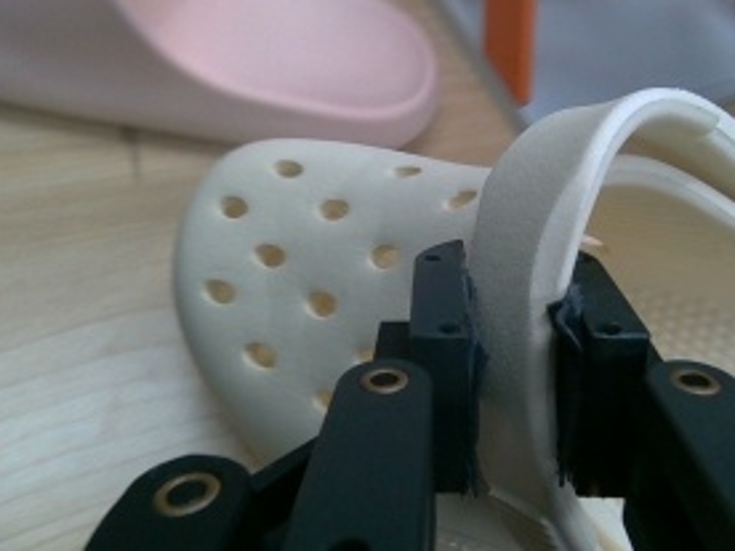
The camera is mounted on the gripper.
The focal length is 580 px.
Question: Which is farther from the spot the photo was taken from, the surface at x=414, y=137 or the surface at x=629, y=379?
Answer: The surface at x=414, y=137

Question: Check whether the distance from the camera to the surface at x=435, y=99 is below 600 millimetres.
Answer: Yes

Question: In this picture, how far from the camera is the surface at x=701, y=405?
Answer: 62 millimetres

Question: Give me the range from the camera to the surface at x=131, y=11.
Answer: 212 millimetres

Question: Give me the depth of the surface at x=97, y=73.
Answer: 226 millimetres

